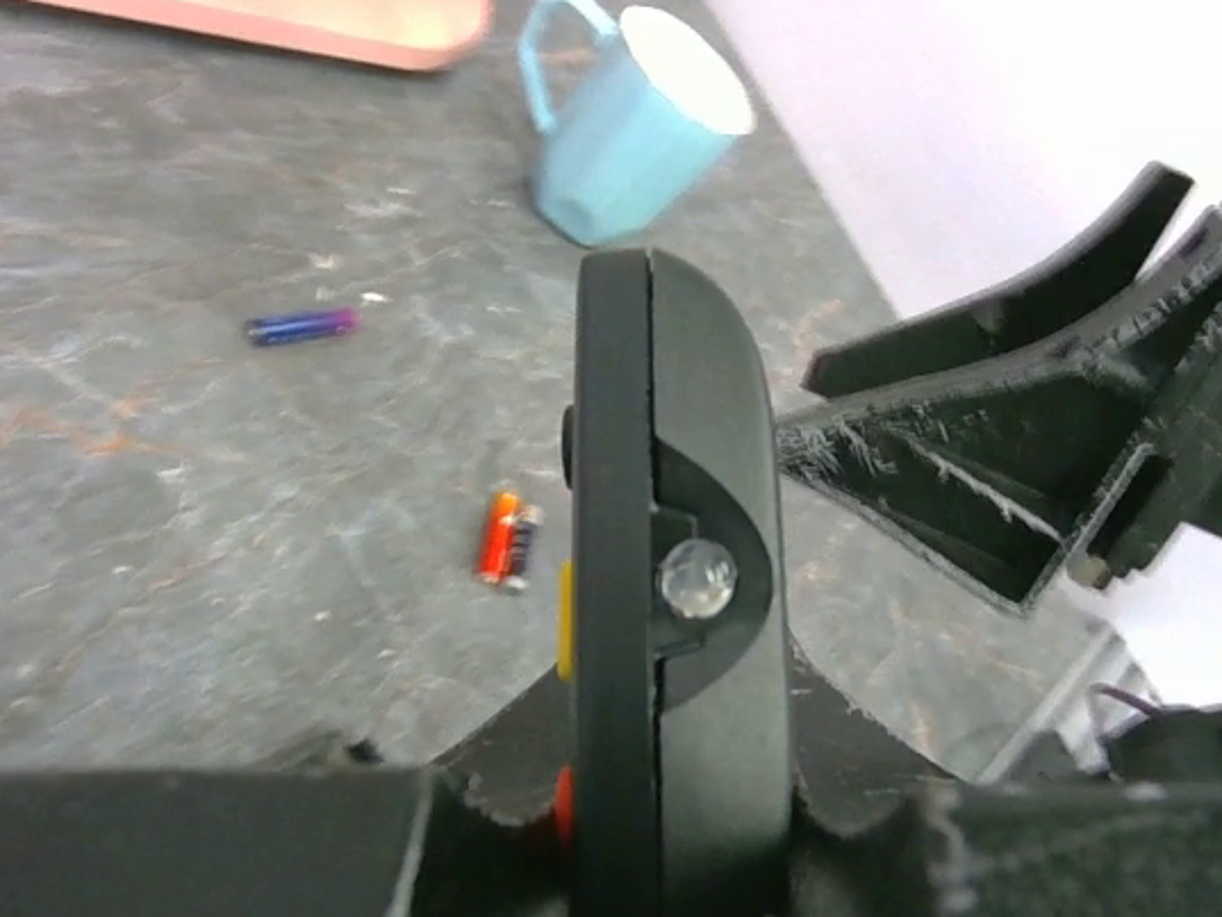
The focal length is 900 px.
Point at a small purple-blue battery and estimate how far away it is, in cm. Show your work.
Pixel: (337, 321)
Edge pixels: (245, 334), (358, 318)
Size in the image = sqrt((358 - 245)**2 + (334 - 318)**2) = 114 px
Real size ~ 4.7 cm
Depth = focal length * real size / size in the image = 900 * 4.7 / 114 = 37.1 cm
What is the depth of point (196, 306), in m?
0.34
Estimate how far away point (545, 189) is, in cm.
48.7
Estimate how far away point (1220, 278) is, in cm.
17.9
